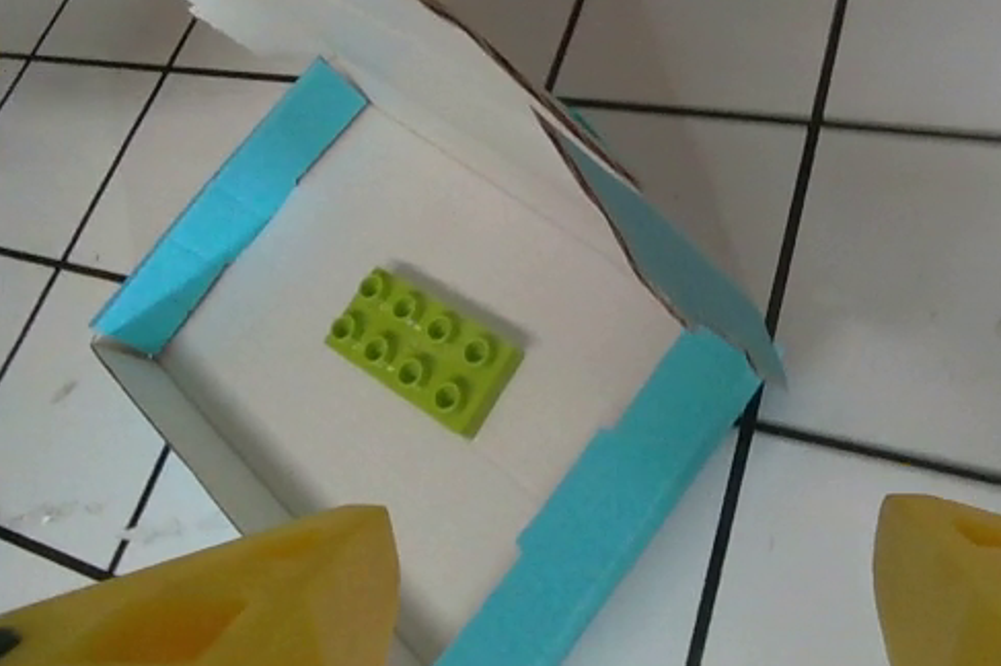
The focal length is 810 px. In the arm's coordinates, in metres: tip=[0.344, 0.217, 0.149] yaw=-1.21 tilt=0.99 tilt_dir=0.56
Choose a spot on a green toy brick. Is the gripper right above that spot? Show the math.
Green toy brick: at (426, 344)
Where the gripper would land: (781, 618)
Offset right in the picture: about -0.103 m
Offset up in the picture: about 0.083 m
Picture right, in the arm's axes = (cos(yaw), sin(yaw)) = (cos(-1.21), sin(-1.21)) = (0.353, -0.936)
Picture up, in the arm's axes = (-sin(yaw), cos(yaw)) = (0.936, 0.353)
Move = offset right * picture right + offset up * picture up = -0.103 * (0.353, -0.936) + 0.083 * (0.936, 0.353) = (0.041, 0.126) m
Goal = tip + move = (0.344, 0.217) + (0.041, 0.126) = (0.385, 0.343) m
Length of the move = sqrt(0.041^2 + 0.126^2) = 0.133 m
Lined up (within 0.02 m)? 0.133 >= 0.02, so no
